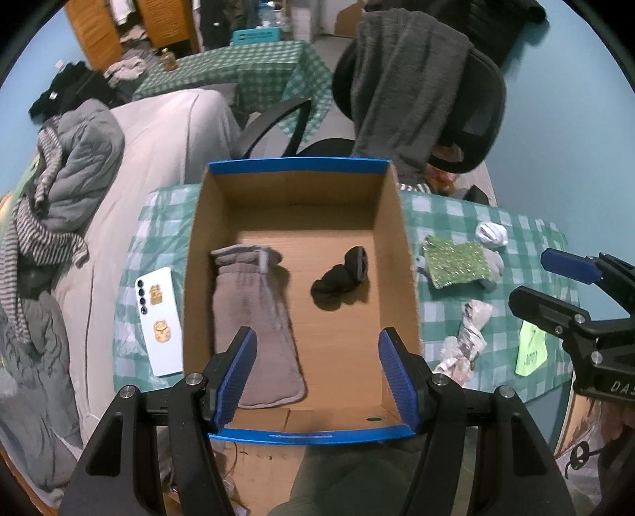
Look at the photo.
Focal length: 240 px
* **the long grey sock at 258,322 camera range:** 28.1 centimeters
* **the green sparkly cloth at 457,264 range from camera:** 31.7 centimeters
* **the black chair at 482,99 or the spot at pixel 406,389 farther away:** the black chair at 482,99
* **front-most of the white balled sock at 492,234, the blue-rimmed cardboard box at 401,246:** the blue-rimmed cardboard box
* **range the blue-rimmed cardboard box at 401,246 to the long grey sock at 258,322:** 18.6 centimeters
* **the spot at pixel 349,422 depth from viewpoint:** 23.6 centimeters
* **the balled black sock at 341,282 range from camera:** 30.0 centimeters
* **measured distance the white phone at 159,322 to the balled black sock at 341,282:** 27.6 centimeters
